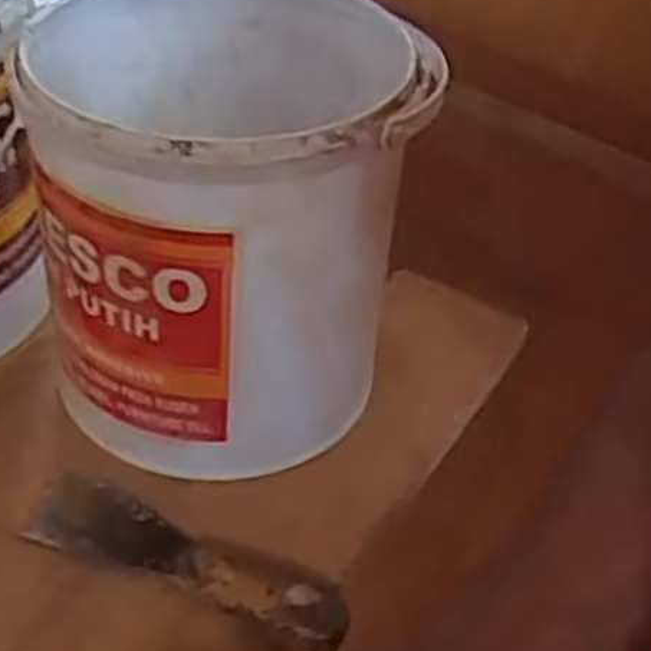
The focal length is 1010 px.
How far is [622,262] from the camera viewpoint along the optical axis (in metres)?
0.712

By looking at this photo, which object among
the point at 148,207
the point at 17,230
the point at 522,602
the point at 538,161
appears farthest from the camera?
the point at 538,161

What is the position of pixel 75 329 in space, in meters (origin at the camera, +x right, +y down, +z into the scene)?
(-0.117, 0.002, 0.467)

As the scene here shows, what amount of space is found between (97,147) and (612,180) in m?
0.444

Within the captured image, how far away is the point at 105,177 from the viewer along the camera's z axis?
1.273 ft

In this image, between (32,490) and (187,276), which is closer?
(187,276)

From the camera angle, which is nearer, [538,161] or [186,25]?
[186,25]

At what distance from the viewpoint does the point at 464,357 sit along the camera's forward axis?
575 millimetres

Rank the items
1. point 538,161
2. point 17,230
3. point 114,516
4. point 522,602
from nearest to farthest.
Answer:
point 522,602, point 114,516, point 17,230, point 538,161

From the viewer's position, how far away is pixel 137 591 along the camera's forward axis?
1.445 ft

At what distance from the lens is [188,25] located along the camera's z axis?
1.689 feet

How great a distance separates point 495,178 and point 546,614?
1.361 ft

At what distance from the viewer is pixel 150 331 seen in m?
0.440

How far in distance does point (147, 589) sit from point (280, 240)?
165mm

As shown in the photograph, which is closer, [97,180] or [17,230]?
[97,180]

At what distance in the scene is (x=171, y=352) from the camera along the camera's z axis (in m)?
0.446

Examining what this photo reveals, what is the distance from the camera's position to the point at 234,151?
37.6 centimetres

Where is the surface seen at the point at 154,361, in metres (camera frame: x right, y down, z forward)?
(-0.077, 0.016, 0.451)

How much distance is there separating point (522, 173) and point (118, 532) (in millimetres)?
394

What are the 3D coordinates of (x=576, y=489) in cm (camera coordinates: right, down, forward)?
(9.4, 6.1, 38.3)

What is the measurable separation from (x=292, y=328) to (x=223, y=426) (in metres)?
0.062

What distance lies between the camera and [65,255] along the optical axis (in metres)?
0.442

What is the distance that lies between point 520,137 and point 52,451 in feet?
1.288
